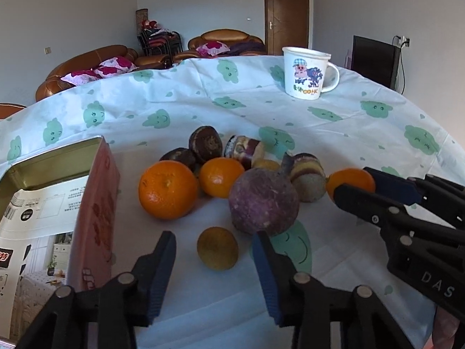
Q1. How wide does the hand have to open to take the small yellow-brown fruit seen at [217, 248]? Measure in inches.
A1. 1.0 inches

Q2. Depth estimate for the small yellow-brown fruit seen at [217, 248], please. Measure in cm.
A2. 12.9 centimeters

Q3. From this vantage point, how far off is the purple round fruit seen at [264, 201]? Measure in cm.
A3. 13.0 centimeters

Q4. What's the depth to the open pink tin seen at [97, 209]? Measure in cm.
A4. 14.4 centimeters

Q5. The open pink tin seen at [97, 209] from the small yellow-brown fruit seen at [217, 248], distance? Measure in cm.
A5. 9.1 centimeters

